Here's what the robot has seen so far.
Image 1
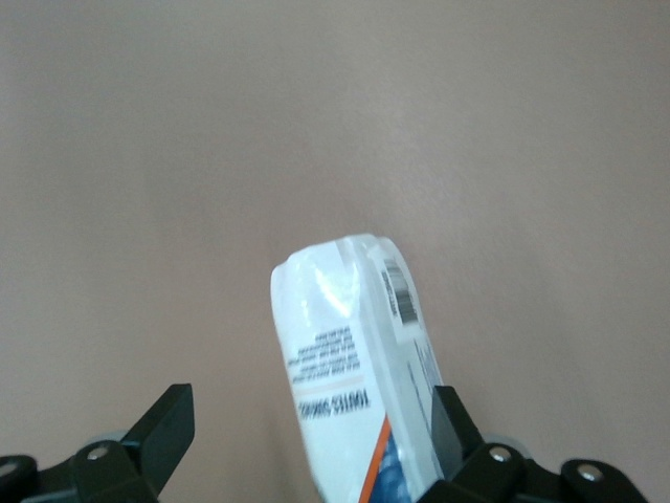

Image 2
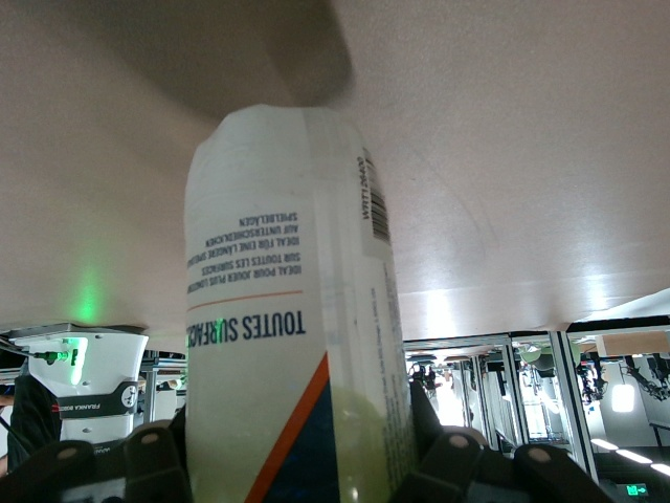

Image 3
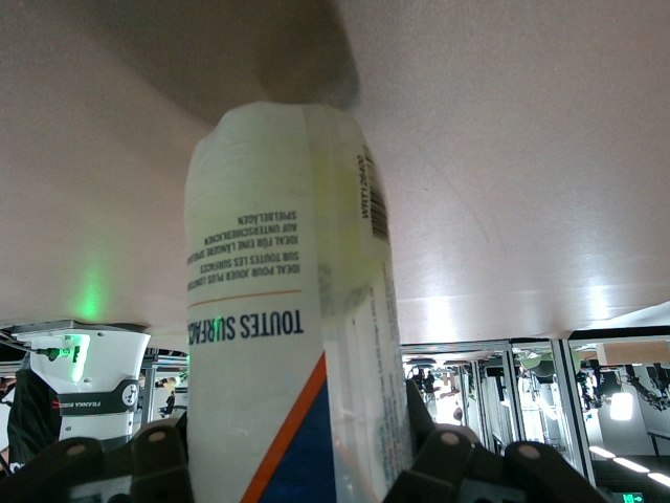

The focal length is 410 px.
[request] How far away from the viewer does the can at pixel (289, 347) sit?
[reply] 0.110 metres.
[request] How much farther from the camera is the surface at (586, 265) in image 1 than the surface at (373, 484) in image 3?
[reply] 0.120 metres.
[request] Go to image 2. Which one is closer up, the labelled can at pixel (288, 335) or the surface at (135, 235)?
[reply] The labelled can at pixel (288, 335).
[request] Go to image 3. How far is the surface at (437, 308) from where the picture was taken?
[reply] 0.658 metres.
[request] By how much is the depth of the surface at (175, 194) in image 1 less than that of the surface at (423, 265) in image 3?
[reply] 0.124 metres.
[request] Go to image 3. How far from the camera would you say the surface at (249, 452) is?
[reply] 0.105 metres.
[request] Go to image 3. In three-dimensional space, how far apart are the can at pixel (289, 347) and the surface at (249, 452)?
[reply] 0.028 metres.
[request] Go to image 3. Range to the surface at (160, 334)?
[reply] 0.884 metres.
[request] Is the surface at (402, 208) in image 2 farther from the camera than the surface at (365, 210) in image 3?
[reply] Yes.
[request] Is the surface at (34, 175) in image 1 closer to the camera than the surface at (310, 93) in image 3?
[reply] No.
